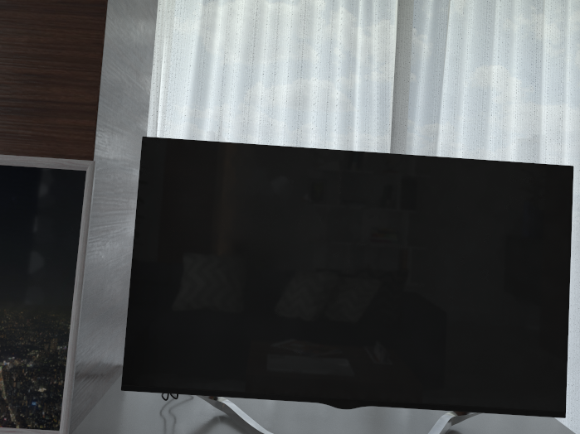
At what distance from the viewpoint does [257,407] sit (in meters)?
2.31

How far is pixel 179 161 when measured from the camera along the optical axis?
2.06m

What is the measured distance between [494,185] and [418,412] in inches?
30.7

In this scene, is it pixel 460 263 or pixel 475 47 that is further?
pixel 475 47

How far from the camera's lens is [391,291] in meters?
2.09

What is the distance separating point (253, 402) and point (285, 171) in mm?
768

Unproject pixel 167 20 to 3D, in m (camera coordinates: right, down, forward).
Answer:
(-0.58, -0.93, 3.40)

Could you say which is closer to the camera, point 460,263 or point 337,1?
point 460,263

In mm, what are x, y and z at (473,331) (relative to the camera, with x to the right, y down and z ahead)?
(512, 318, 2097)

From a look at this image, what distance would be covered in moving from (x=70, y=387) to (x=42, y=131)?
652 millimetres

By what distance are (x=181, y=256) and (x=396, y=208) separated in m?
0.62

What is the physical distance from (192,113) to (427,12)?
1.22 meters

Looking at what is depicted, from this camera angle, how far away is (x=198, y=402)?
2322mm

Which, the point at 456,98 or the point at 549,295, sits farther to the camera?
the point at 456,98

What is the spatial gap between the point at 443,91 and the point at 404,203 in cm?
154

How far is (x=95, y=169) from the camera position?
6.21 ft

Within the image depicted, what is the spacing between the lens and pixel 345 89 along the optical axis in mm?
3403

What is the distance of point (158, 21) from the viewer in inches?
133

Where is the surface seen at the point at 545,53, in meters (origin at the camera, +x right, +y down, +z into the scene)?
(1.23, -0.79, 3.47)

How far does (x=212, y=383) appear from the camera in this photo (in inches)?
81.7

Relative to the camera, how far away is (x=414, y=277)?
2.09m
